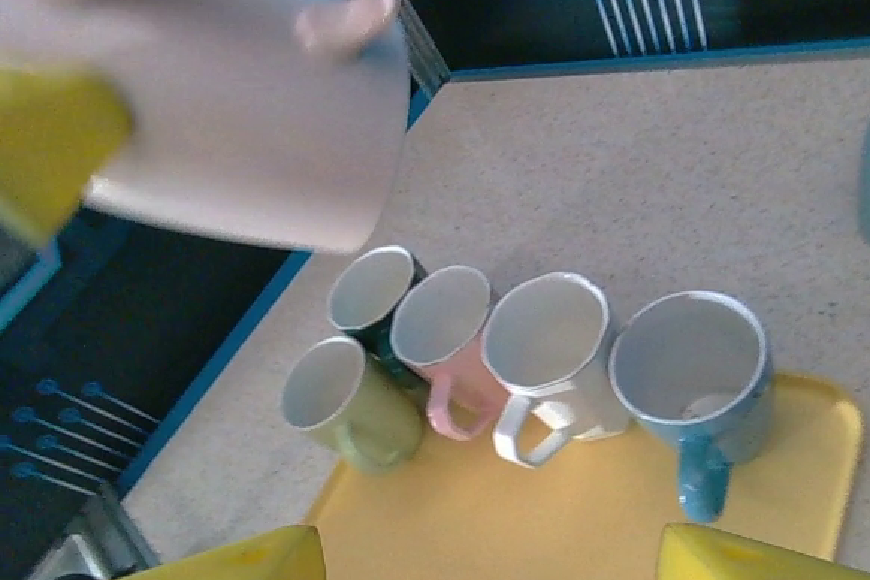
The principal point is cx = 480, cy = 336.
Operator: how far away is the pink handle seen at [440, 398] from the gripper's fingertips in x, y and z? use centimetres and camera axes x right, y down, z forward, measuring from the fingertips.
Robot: (-2.8, 0.6, 29.3)
